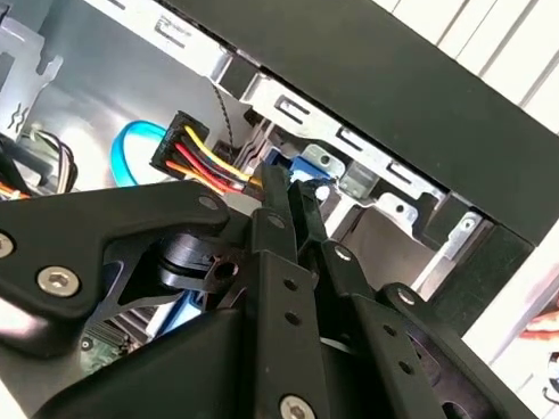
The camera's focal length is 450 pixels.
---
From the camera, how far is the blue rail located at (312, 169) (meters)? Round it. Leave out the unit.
0.17
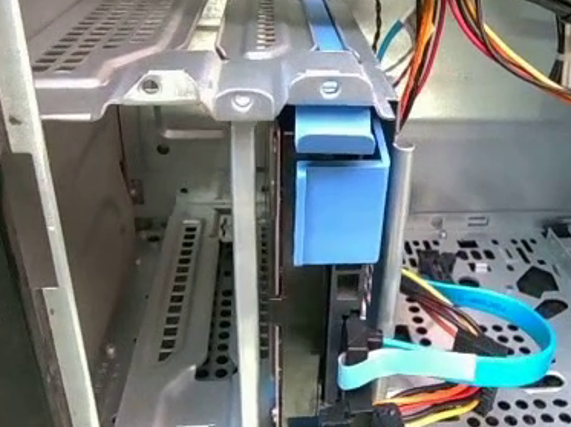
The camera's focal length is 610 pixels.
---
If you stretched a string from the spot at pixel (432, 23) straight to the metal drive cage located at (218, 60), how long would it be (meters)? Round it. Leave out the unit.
0.09
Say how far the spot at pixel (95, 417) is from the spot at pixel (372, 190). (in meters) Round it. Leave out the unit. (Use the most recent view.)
0.09
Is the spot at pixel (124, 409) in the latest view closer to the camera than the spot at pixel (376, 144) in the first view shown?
Nope.
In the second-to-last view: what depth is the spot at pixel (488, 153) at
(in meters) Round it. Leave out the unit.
0.16
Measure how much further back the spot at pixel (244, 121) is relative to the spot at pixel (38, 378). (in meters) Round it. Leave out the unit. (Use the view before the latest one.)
0.26
